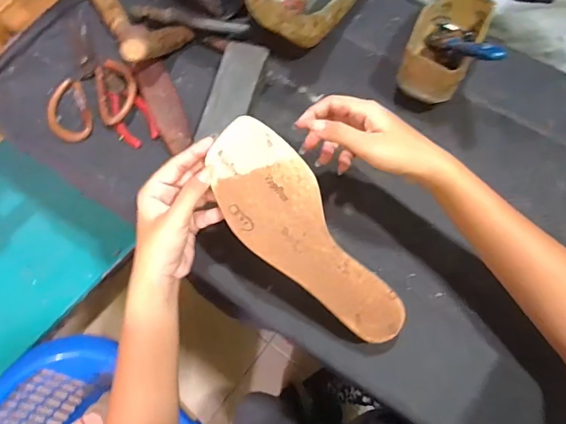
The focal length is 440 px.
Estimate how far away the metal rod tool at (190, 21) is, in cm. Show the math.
Edges: (129, 10), (250, 30)
Actual size across the line of sight: about 16.9 cm
Apparent size = sqrt((250 - 129)^2 + (30 - 10)^2) = 123 px
Depth = focal length * actual size / apparent size = 440 * 16.9 / 123 = 60.5 cm
